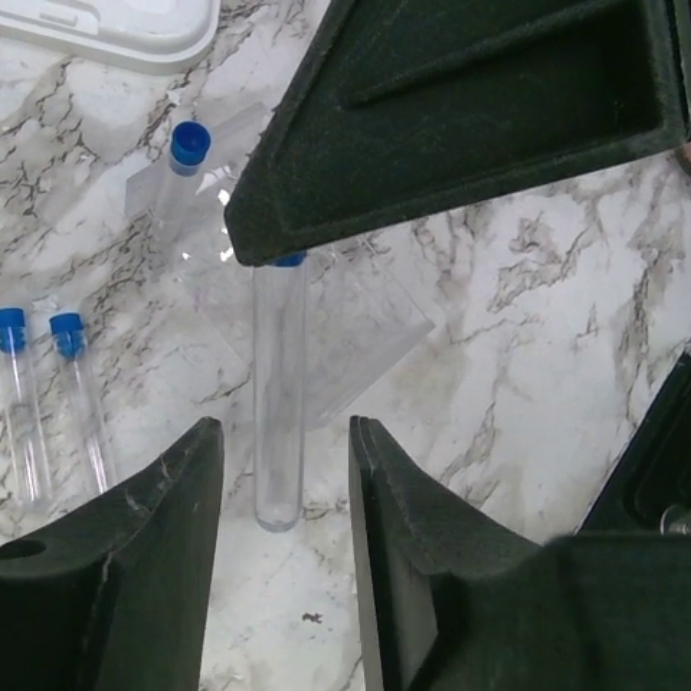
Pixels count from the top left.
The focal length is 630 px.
Is the blue cap near (x=193, y=137) positioned less than 20 centimetres from the arm's fingertips? Write 1 for yes and 0 for no. 1
Is the white lid located on the left relative to the gripper in this image? Write 1 for yes and 0 for no. 1
Give me the fingertip distance to the tube near (x=23, y=418). Answer in a sentence. It's 16.1 centimetres.
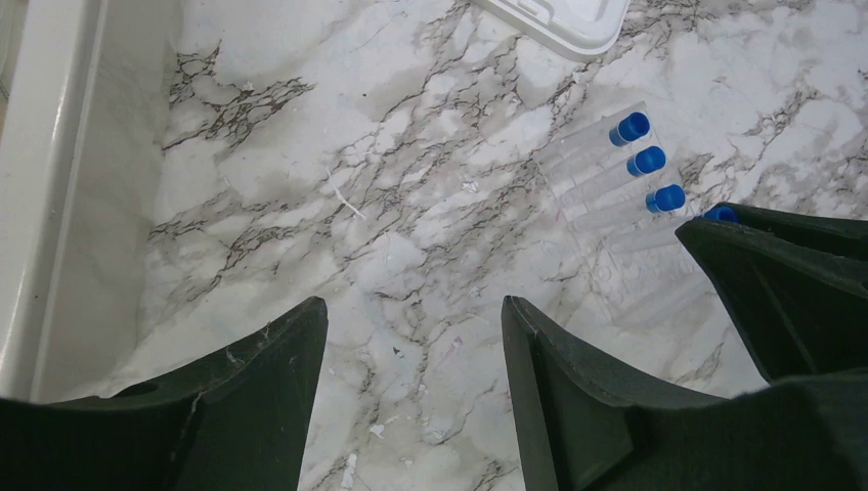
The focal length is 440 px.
Is the blue cap near (x=646, y=163) positioned less than 30 centimetres from the arm's fingertips? Write 1 for yes and 0 for no. 1
Is the white lid located on the left relative to the gripper in this image? Write 1 for yes and 0 for no. 0
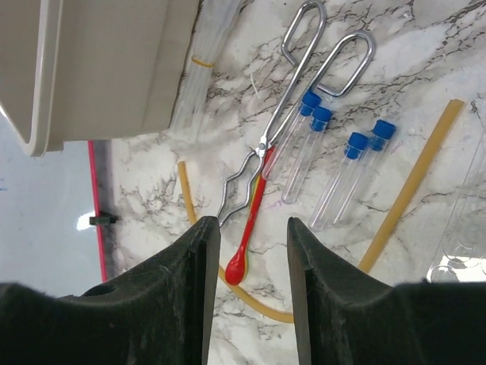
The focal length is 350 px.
Is the amber rubber tube near (x=282, y=316) positioned less than 29 centimetres from the arm's fingertips? Write 1 for yes and 0 for no. 1
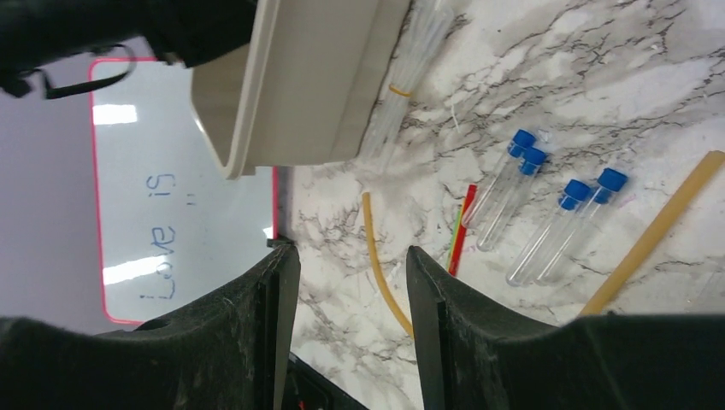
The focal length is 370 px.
Is the amber rubber tube near (x=705, y=170) positioned less than 40 centimetres from the arm's fingertips? Write 1 for yes and 0 for no. 1
